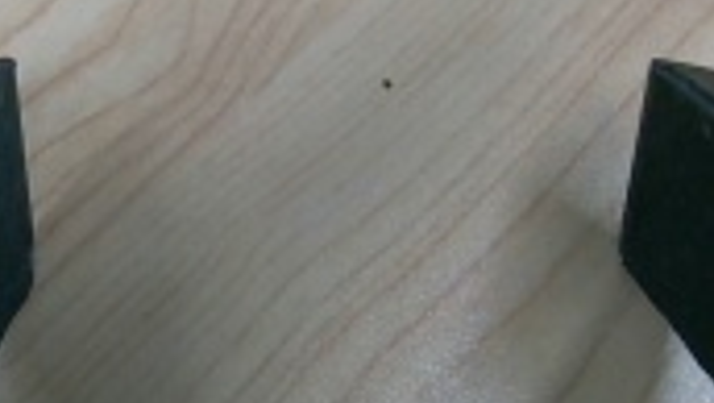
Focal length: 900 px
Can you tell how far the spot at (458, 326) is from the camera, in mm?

104 mm

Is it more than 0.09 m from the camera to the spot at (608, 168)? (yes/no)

yes

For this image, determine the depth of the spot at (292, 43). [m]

0.115 m

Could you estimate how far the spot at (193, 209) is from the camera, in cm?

10.5 cm

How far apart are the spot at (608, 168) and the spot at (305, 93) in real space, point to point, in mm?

38 mm

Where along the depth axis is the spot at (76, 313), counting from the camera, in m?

0.099 m

